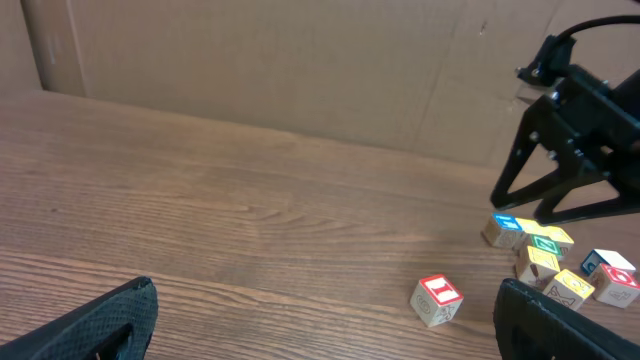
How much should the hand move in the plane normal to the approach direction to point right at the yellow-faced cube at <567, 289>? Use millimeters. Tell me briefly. It's 246 mm to the right and 166 mm down.
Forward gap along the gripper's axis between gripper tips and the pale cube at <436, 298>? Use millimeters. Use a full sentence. Looking down the gripper's axis, the fingertips are behind the pale cube at <436, 298> by 136 mm.
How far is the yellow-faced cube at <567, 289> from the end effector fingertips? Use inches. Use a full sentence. From the fingertips, the distance to the yellow-faced cube at <567, 289> comes to 13.5 in.
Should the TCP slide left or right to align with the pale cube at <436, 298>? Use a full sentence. In this image, the pale cube at <436, 298> sits on the gripper's right.
